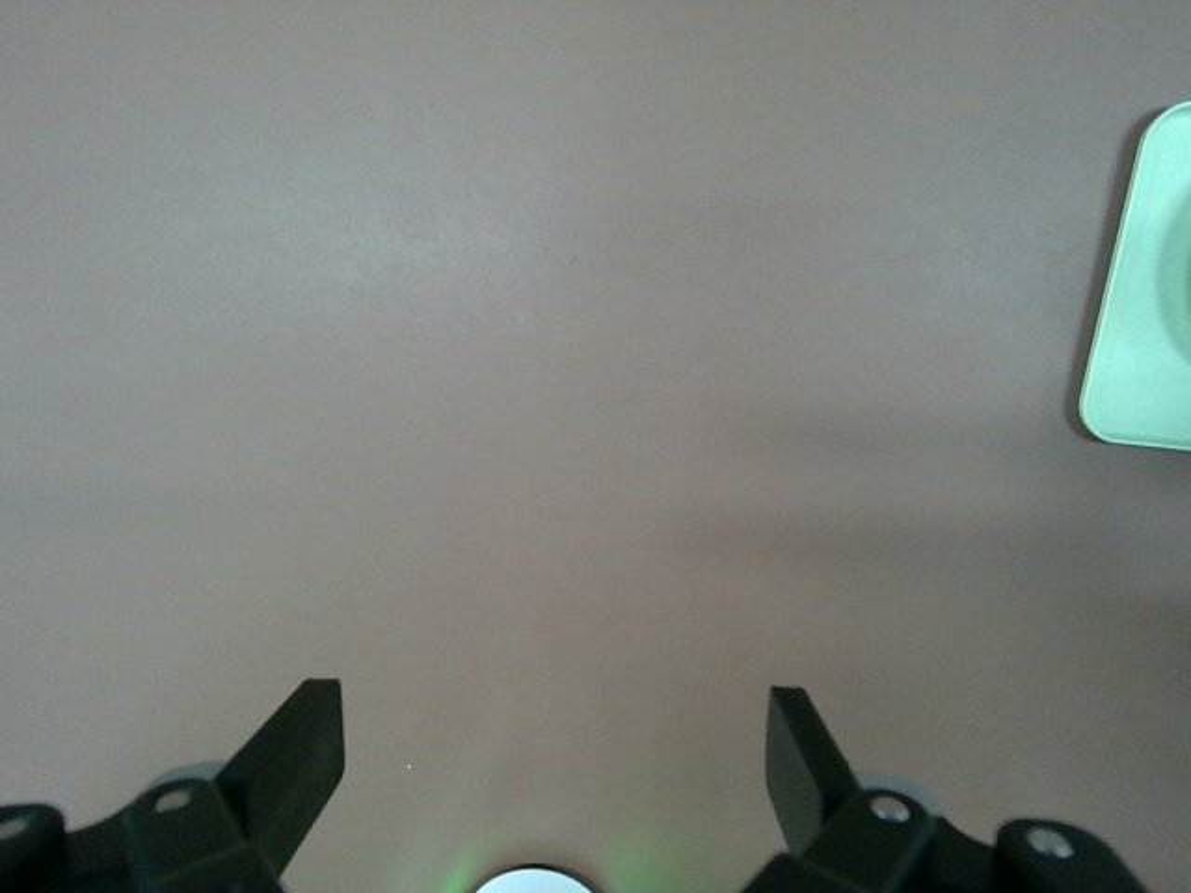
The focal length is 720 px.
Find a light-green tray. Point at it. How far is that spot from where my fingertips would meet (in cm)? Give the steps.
Where the fingertips would meet: pixel (556, 727), depth: about 16.4 cm
Light-green tray: pixel (1136, 400), depth: about 59.0 cm
Ahead = object depth - fingertip depth = 59.0 - 16.4 = 42.6 cm
Right of the fingertips: about 45.2 cm
Down from the fingertips: about -10.6 cm
Total distance = sqrt(ahead^2 + right^2 + down^2) = sqrt(42.6^2 + 45.2^2 + (-10.6)^2) = 63.0 cm
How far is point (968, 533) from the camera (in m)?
0.622
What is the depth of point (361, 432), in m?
0.623
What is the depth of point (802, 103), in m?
0.565
